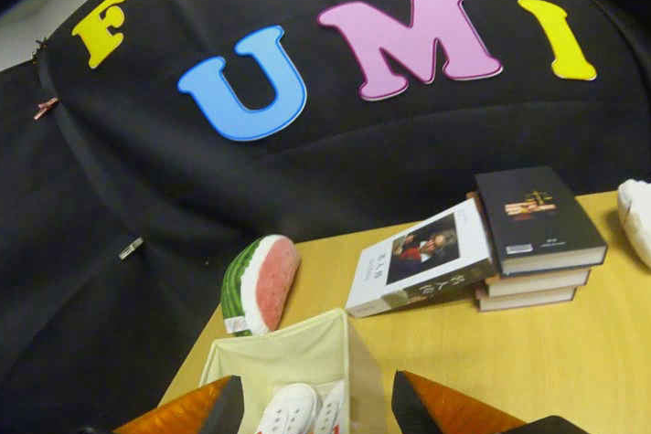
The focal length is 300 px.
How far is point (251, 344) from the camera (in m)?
0.383
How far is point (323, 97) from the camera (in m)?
0.617
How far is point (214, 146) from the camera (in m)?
0.764
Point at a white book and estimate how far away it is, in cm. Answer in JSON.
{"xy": [421, 269], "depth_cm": 45.5}
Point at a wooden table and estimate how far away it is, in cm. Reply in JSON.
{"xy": [549, 358], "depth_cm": 30.1}
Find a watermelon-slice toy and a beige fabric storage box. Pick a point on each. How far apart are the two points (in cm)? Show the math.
Watermelon-slice toy: at (261, 283), depth ≈ 59.2 cm
Beige fabric storage box: at (357, 377), depth ≈ 29.4 cm
Difference across the image ≈ 18.1 cm
Depth difference = 59.2 - 29.4 = 29.8 cm
Total distance = √(difference across the image² + depth difference²) = √(18.1² + 29.8²) = 34.9 cm
